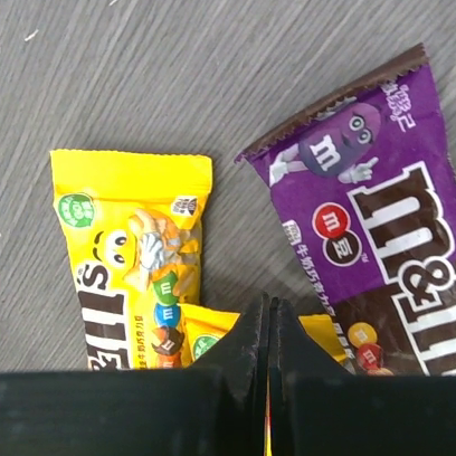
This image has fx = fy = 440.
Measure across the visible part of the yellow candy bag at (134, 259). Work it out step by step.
Real span ≈ 5.2 cm
Opposite edges: (69, 259), (199, 259)
Apparent span = 199 - 69 = 130 px
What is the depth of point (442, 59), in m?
0.126
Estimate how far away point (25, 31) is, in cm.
17.4
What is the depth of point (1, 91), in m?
0.187
